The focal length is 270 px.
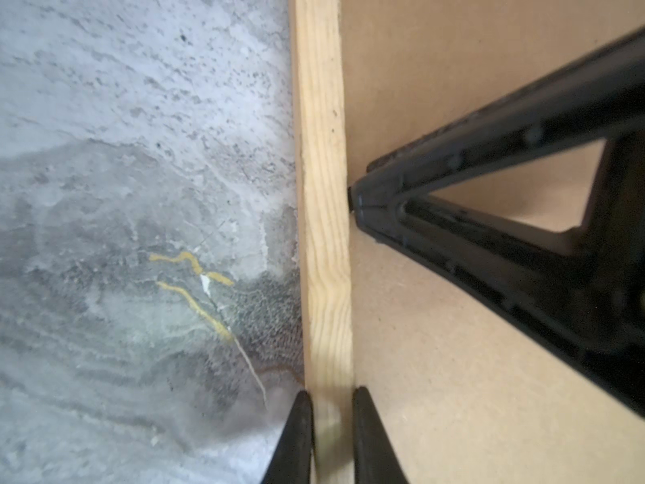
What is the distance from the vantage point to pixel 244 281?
0.329 feet

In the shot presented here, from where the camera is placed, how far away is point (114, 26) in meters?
0.09

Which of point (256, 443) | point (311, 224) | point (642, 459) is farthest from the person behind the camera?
point (642, 459)

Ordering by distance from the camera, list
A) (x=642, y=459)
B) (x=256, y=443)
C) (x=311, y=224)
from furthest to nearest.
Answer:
(x=642, y=459)
(x=256, y=443)
(x=311, y=224)

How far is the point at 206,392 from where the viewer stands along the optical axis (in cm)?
9.9

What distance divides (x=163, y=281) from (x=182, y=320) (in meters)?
0.01

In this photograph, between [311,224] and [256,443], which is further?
[256,443]

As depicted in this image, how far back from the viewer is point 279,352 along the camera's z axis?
10.3cm

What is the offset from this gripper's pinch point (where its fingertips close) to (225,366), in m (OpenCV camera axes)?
(-0.038, -0.011, 0.007)

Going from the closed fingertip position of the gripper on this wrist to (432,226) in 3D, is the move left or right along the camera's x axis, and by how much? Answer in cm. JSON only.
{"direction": "right", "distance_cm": 2.9}

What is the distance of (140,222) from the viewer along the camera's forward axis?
3.69 inches

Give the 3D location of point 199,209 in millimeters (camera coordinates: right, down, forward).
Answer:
(-43, -10, 97)

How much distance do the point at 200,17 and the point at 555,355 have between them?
140 mm

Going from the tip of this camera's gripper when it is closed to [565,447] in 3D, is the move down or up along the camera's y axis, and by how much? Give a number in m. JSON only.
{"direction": "down", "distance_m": 0.036}

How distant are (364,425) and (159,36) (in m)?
0.13

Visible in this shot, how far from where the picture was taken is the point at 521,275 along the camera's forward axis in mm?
67

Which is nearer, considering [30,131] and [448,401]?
[30,131]

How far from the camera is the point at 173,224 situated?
0.314 feet

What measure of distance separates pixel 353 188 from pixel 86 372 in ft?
0.34

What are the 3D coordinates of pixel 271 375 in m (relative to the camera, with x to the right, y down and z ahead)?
(-0.019, 0.048, 0.103)

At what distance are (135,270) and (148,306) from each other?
0.040ft

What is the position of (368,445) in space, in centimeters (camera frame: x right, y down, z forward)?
(1.2, 4.8, 6.7)

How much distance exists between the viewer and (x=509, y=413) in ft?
0.38

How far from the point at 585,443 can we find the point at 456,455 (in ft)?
0.22

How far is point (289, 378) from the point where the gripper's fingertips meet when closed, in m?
0.02

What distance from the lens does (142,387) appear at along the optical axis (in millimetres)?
95
